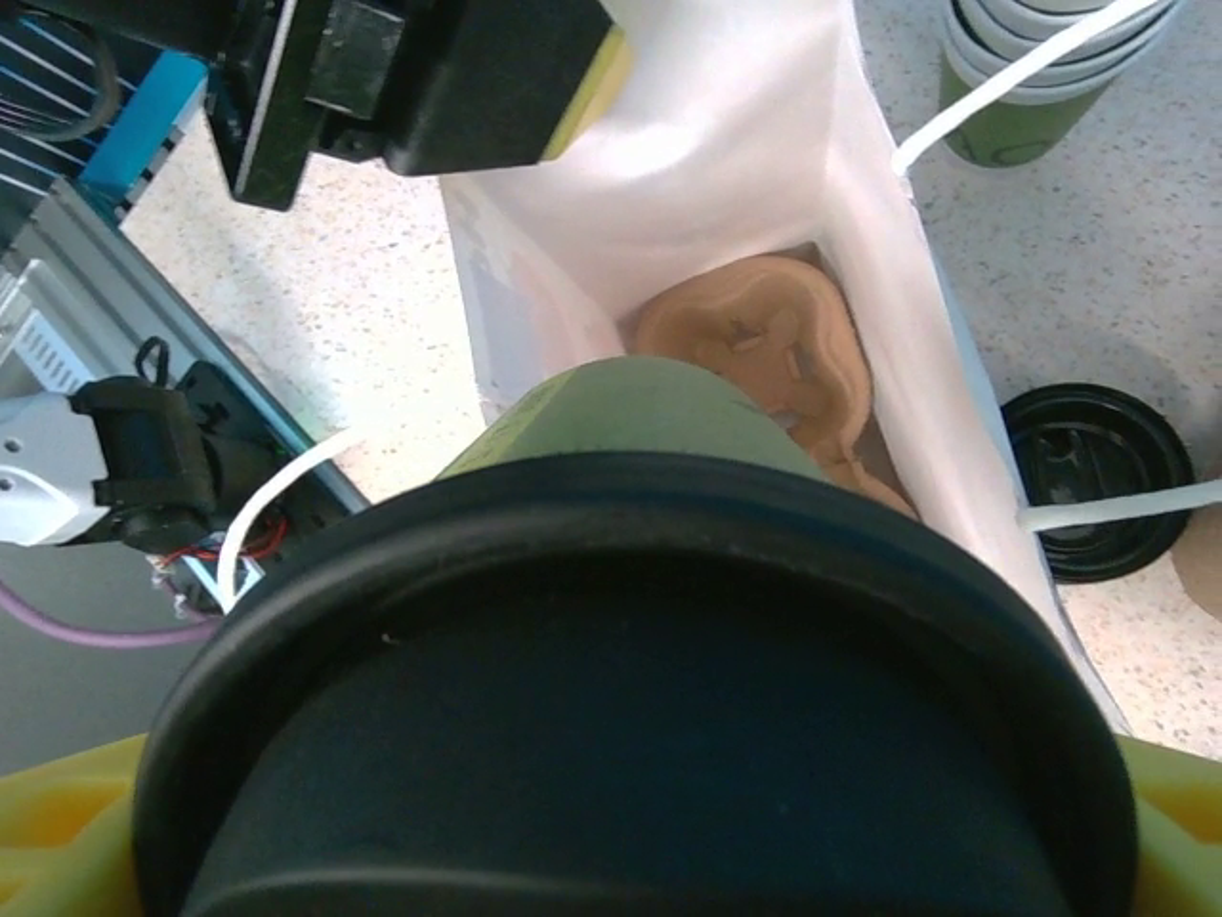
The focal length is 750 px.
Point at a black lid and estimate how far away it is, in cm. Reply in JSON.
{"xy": [634, 648], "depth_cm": 5.7}
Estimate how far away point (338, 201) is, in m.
0.513
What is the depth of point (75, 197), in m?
0.582
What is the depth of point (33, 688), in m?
0.532
